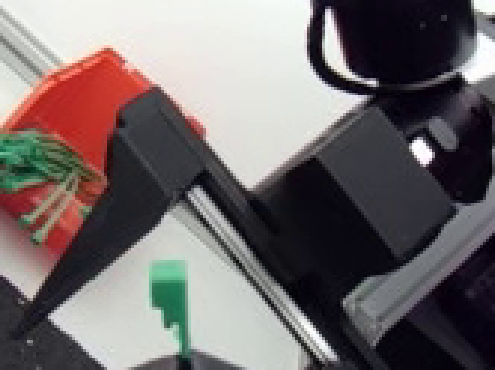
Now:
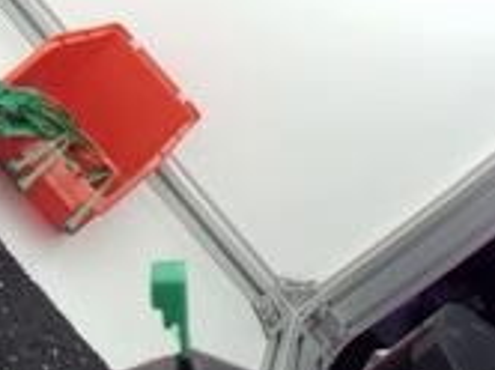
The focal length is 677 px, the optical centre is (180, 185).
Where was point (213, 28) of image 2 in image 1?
[205, 38]
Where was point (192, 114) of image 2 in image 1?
[196, 131]
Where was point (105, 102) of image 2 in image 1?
[107, 132]
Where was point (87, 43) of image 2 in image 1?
[82, 74]
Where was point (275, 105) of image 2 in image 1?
[279, 108]
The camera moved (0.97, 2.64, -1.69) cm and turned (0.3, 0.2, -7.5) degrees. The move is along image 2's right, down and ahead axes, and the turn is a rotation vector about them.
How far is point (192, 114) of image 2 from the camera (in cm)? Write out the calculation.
In image 1: (196, 131)
Lens distortion: small
With the camera's turn undone = (196, 131) rotated by (-0.3, -0.2, 7.5) degrees = (200, 137)
Disparity in y = 137 - 114 = 23 px
Pixels from centre = 137 - 185 = -48 px
Depth = (focal length * move down - pixels from centre * move ahead) / disparity = (677 * 2.64 - (-48) * (-1.69)) / 23 = (1787.28 - 81.12) / 23 = 1706.16 / 23 = 74.2 cm
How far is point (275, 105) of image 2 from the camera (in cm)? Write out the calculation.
In image 1: (279, 108)
Lens distortion: small
With the camera's turn undone = (279, 108) rotated by (-0.3, -0.2, 7.5) degrees = (286, 125)
Disparity in y = 125 - 105 = 20 px
Pixels from centre = 125 - 185 = -60 px
Depth = (focal length * move down - pixels from centre * move ahead) / disparity = (677 * 2.64 - (-60) * (-1.69)) / 20 = (1787.28 - 101.4) / 20 = 1685.88 / 20 = 84.3 cm
